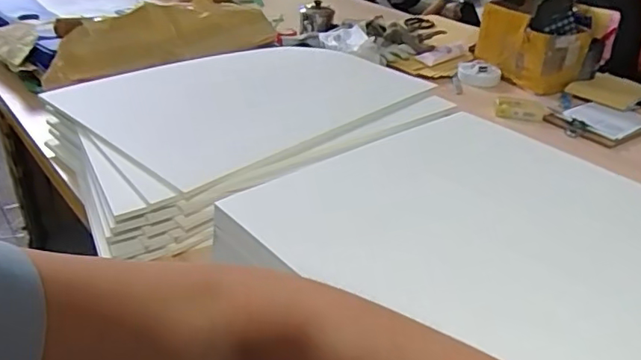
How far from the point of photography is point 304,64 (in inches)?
42.45

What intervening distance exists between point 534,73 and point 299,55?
0.518m

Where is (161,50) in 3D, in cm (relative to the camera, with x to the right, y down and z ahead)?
(-31.3, -25.5, 106.5)

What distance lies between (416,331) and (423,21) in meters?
1.375

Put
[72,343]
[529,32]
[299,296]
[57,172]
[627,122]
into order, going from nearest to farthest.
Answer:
[72,343]
[299,296]
[57,172]
[627,122]
[529,32]

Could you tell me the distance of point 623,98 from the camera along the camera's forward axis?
1.147 m

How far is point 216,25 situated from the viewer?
1.201m

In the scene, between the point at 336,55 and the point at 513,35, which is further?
the point at 513,35

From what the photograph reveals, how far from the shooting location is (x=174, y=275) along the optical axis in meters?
0.323

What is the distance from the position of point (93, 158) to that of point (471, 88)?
841 mm

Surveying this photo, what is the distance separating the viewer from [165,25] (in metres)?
1.126

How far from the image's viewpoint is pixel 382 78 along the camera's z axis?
1055 millimetres

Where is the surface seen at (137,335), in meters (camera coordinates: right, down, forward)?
(-0.098, 0.083, 0.289)

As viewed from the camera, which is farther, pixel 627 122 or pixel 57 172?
pixel 627 122

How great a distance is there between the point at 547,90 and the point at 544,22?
14.8cm

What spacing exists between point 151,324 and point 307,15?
1190 mm

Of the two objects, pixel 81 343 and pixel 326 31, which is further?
pixel 326 31

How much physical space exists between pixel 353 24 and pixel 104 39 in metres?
0.576

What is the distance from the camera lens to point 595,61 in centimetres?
125.1

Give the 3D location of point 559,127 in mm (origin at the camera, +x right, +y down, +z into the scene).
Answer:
(458, -101, 1038)

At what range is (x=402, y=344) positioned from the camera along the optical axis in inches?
11.79

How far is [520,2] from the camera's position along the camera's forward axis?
4.363ft

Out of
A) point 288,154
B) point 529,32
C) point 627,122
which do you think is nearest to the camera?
point 288,154
